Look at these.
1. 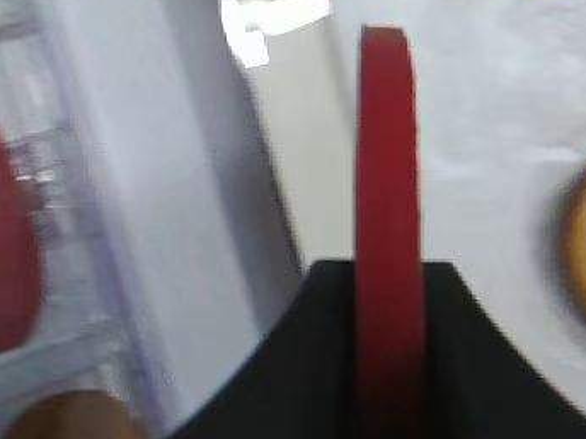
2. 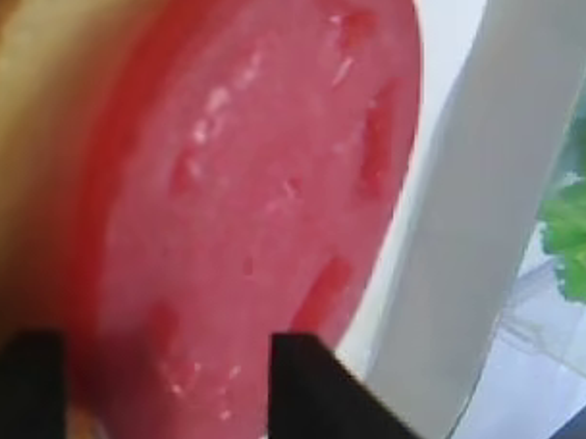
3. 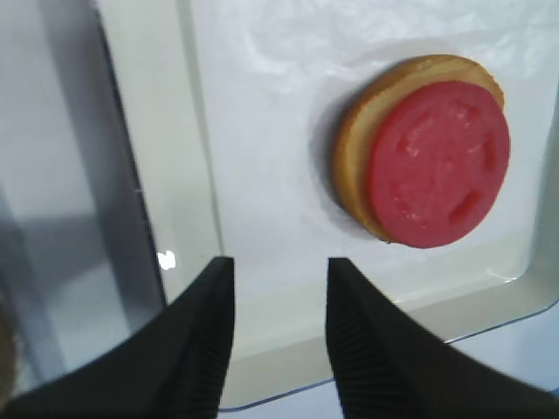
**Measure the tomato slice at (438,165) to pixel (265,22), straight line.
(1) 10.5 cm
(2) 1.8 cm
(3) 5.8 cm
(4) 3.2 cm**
1

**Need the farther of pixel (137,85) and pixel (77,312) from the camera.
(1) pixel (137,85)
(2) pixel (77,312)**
2

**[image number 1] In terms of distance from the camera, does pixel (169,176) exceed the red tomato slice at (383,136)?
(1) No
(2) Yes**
2

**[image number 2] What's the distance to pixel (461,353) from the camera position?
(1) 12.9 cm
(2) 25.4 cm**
2

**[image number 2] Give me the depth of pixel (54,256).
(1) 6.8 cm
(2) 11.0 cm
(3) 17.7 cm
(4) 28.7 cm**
2

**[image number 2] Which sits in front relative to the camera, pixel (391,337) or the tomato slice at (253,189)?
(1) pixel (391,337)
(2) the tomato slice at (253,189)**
2

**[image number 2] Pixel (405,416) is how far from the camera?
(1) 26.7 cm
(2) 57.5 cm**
1

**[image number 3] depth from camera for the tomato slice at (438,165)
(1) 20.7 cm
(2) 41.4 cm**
1

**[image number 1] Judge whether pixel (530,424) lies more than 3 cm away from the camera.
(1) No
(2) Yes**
2

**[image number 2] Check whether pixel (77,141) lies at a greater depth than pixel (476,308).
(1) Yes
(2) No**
2

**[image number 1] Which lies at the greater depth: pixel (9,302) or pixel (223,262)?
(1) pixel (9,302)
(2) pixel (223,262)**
2

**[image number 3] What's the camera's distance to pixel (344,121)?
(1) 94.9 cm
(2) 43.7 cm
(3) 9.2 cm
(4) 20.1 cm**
4

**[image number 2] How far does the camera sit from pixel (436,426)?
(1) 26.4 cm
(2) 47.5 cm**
1

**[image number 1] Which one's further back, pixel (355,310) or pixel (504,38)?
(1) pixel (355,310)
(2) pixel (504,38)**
2

